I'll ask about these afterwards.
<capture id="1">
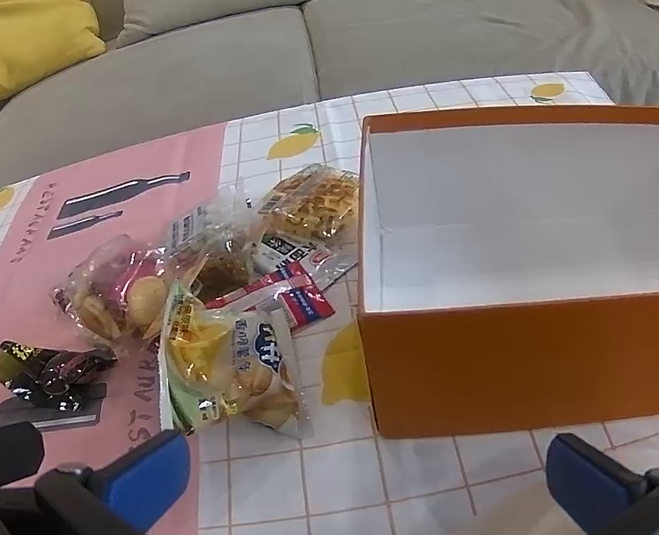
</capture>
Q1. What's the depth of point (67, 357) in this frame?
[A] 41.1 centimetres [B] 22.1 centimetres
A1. A

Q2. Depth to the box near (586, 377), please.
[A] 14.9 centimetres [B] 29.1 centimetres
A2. B

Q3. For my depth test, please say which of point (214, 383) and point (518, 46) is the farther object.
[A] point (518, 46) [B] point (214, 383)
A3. A

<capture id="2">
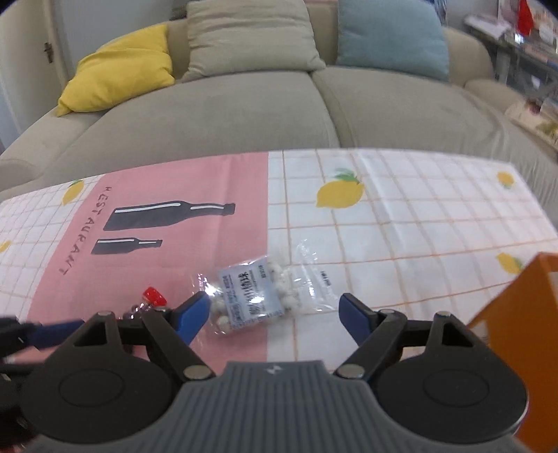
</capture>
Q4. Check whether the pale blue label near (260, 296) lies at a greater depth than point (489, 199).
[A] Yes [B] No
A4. B

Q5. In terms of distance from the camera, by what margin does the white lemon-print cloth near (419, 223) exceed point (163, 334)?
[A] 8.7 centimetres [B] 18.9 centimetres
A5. B

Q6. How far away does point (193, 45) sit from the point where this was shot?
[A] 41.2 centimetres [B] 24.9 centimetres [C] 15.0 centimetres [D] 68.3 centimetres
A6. D

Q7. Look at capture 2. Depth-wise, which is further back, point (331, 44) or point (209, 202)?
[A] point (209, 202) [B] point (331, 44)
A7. B

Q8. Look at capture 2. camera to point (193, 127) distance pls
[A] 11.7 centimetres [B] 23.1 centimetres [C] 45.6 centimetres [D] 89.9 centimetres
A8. C

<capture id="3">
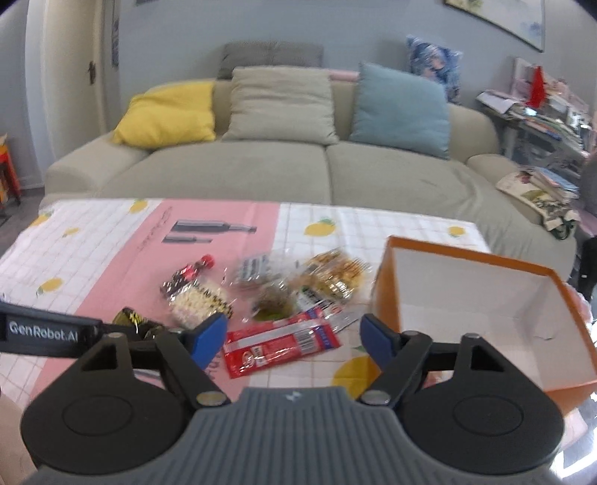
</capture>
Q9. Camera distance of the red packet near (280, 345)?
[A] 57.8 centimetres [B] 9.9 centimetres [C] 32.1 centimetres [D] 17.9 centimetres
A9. C

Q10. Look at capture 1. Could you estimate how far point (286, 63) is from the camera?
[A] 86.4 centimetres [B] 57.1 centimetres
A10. A

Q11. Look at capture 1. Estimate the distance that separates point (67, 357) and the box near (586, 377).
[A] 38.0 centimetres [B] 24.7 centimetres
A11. A

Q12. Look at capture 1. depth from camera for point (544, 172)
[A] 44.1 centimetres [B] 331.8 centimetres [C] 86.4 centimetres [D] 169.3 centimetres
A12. A

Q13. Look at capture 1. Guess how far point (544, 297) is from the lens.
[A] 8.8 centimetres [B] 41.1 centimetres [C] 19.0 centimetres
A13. B

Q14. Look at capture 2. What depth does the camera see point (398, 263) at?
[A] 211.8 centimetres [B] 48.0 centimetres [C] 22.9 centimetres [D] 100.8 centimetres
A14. C

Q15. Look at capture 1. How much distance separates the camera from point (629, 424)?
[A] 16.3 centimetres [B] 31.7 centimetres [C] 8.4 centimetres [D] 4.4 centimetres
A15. B

